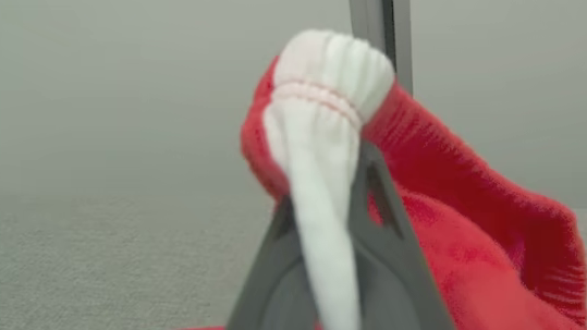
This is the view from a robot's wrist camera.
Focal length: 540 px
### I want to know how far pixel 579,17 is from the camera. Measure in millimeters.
509 millimeters

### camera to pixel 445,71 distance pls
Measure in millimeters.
585 millimeters

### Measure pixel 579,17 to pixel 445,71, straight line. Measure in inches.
6 inches

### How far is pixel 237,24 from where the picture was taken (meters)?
0.63 meters

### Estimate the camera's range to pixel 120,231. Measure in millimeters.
398 millimeters

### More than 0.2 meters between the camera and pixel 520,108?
Yes

